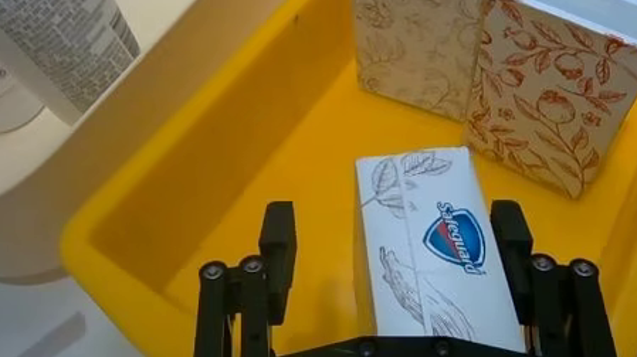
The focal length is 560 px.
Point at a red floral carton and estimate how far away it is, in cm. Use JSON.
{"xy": [562, 67], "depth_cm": 20.7}
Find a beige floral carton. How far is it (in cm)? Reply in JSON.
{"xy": [422, 4], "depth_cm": 24.0}
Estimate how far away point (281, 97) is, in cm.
26.7
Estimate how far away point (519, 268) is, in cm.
14.7
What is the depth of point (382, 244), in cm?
14.7
